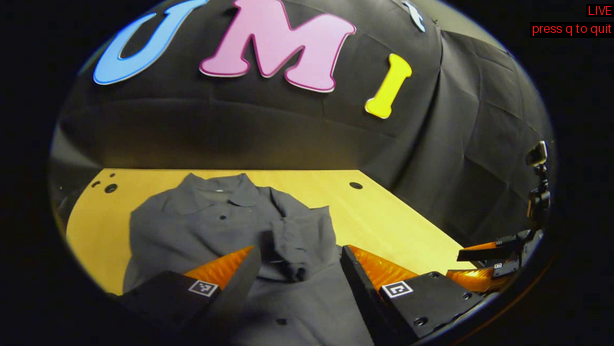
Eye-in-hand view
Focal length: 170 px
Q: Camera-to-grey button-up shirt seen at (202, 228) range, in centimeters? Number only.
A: 27.6
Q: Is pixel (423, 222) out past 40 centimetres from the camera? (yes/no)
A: Yes
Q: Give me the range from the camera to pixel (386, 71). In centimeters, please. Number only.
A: 44.5
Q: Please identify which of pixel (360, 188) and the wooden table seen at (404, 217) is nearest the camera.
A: wooden table seen at (404, 217)
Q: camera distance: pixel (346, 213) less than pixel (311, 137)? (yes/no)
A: Yes
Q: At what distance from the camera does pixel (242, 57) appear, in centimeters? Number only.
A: 28.6
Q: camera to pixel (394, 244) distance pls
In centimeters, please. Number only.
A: 35.6
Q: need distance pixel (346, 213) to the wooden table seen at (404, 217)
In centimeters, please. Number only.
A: 21.7
